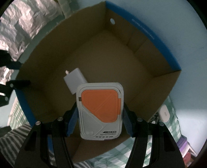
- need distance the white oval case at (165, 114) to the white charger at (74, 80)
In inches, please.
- approx. 11.0 inches
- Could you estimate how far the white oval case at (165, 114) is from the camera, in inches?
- approx. 6.8 inches
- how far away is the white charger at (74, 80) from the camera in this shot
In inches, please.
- approx. 7.3 inches
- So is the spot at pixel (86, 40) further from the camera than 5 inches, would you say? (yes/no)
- yes
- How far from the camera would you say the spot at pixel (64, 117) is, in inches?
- approx. 3.1 inches
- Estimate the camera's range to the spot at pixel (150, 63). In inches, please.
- approx. 6.9 inches
